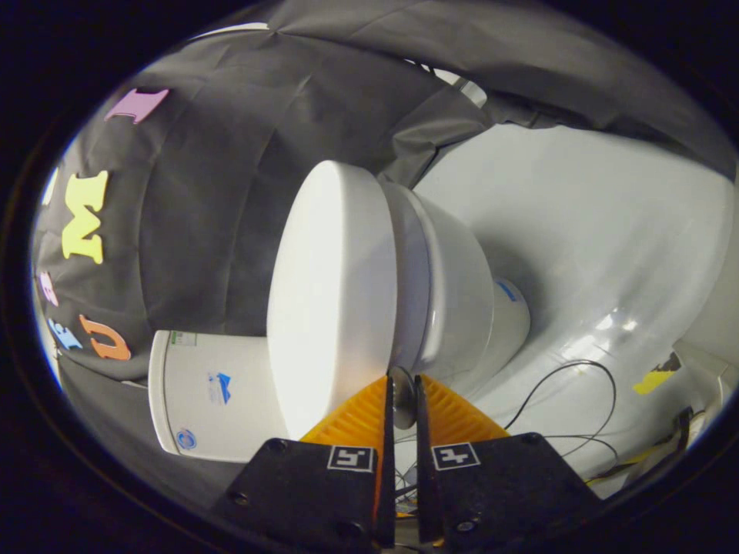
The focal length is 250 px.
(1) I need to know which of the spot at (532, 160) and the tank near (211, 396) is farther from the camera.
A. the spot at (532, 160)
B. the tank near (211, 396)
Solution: A.
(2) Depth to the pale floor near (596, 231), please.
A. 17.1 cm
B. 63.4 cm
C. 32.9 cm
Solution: C.
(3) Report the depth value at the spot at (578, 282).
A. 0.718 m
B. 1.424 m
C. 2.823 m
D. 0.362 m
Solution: D.
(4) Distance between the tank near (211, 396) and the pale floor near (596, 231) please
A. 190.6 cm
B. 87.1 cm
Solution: B.
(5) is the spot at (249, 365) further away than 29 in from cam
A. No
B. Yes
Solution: A.
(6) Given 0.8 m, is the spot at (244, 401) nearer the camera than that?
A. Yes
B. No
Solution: A.
